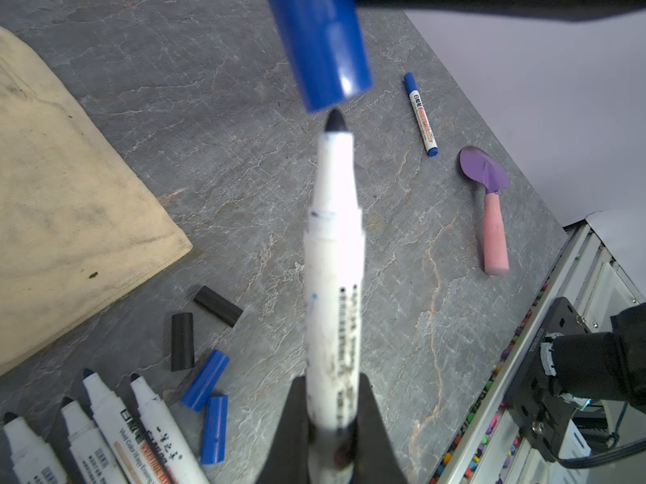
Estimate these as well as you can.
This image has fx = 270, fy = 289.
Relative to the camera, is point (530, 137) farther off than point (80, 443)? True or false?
true

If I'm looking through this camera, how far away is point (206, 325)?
about 20.0 centimeters

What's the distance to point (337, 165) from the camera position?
about 5.5 centimeters

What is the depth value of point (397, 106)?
about 38.9 centimeters

